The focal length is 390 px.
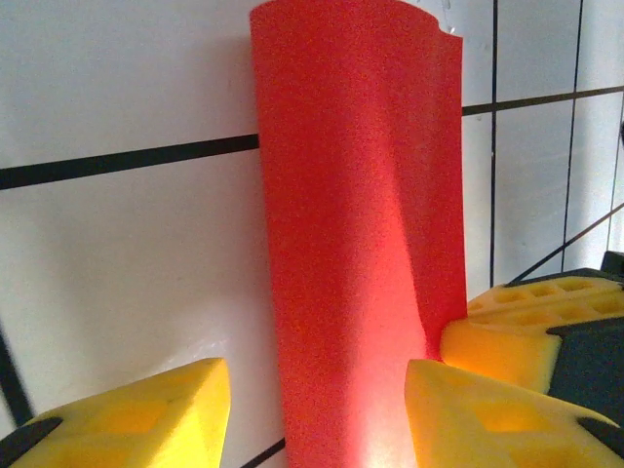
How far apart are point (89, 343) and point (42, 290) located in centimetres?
1.6

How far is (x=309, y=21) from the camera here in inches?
3.24

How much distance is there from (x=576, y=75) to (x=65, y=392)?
0.980 ft

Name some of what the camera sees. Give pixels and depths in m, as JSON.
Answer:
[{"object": "sheet", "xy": [361, 244], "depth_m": 0.099}]

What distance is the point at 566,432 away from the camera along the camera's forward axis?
6.0 centimetres

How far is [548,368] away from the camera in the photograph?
0.117 metres

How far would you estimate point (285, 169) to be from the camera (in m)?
0.094

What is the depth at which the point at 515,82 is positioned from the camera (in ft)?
0.627

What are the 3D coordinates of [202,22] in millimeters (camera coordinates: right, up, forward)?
(-26, 52, 93)

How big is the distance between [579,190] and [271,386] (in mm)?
262

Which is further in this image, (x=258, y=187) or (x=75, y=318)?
(x=258, y=187)

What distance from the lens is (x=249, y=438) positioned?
0.122m

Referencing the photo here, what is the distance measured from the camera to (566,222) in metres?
0.264

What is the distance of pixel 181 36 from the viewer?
3.58 inches

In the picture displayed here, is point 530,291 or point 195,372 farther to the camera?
point 530,291

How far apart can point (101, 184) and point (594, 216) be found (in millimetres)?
342

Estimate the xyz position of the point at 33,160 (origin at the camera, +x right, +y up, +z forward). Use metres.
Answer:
(-0.056, 0.015, 0.077)

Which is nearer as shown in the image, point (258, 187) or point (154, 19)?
point (154, 19)
